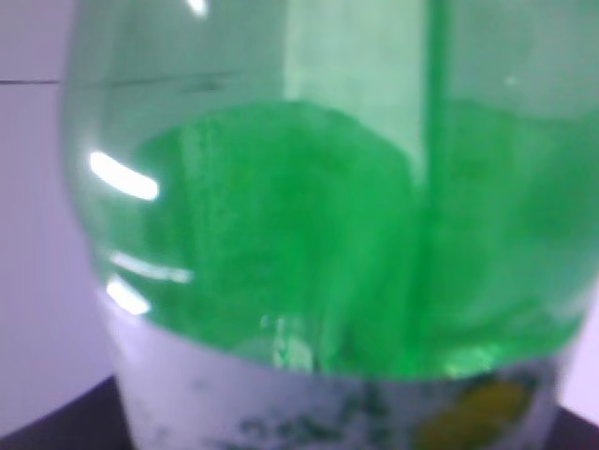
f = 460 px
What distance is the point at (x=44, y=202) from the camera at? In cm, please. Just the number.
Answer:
36.1
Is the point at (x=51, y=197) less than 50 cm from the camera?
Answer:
Yep
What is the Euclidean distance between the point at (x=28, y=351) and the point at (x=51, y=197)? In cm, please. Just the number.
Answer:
14.0
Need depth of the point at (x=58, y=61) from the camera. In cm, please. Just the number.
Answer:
33.1
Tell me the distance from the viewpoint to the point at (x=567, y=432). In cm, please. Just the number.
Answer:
6.5
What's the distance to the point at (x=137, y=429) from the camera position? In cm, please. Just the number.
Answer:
6.5
